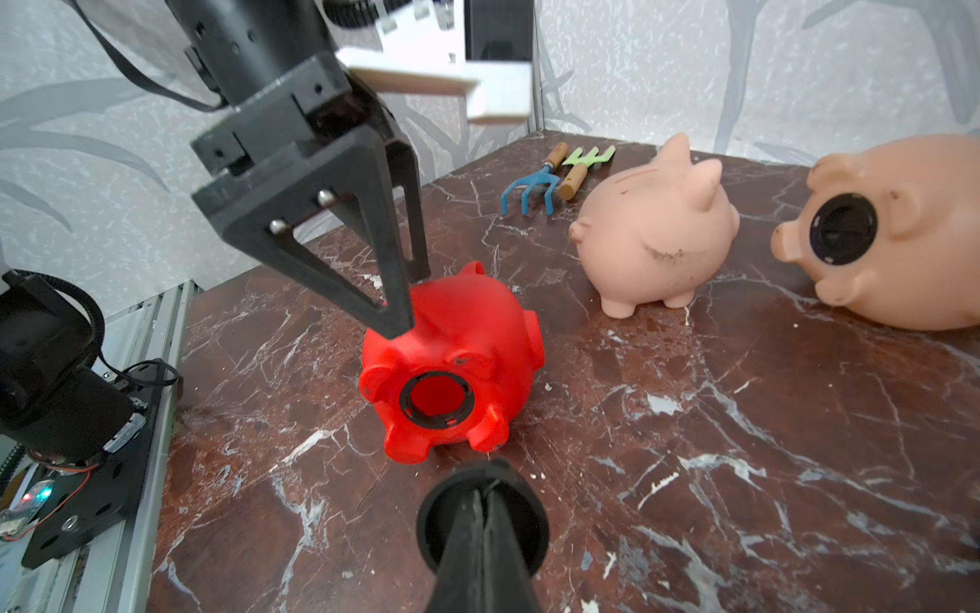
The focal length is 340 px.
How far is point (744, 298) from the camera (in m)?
0.285
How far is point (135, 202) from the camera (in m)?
0.502
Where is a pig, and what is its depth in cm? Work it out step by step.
Position in the image: (655, 231)
Edges: (621, 172), (694, 289)
Size in the image = sqrt((694 - 621)^2 + (289 - 172)^2) = 138 px
Physical size: about 10.2 cm
Depth = focal length * physical size / size in the image = 340 * 10.2 / 138 = 25.1 cm
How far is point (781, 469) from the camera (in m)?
0.192
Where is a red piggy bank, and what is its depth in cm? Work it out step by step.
Position in the image: (444, 379)
Edges: (371, 402), (540, 332)
Size in the image = sqrt((540 - 371)^2 + (402 - 332)^2) = 183 px
Physical size: about 11.1 cm
Depth = focal length * physical size / size in the image = 340 * 11.1 / 183 = 20.6 cm
